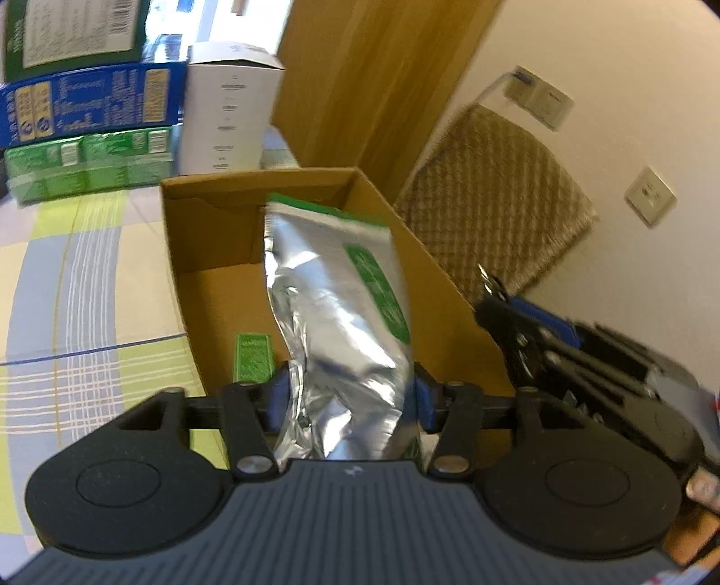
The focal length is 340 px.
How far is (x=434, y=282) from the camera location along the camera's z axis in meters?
0.303

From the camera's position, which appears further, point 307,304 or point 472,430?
point 307,304

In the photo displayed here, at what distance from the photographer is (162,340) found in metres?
0.298

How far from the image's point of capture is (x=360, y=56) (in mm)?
589

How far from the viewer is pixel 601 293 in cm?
57.2

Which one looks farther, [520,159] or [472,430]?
[520,159]

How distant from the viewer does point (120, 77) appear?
269mm

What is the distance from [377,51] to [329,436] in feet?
2.428

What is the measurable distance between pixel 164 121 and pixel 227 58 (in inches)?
4.72

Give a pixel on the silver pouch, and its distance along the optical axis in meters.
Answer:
(333, 306), 0.132 meters

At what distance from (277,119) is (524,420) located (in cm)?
71.3

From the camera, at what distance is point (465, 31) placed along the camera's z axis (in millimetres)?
614

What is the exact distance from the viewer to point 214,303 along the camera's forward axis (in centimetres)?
34.2

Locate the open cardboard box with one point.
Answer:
(189,252)

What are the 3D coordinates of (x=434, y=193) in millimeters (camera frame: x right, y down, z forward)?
(204, -242, 820)

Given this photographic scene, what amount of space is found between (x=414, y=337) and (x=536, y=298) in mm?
523

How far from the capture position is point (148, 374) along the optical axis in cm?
27.1

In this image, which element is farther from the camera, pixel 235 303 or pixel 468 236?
pixel 468 236

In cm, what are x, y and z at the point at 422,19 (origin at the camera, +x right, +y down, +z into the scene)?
(15.1, -59.3, 55.4)

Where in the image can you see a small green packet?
[253, 357]
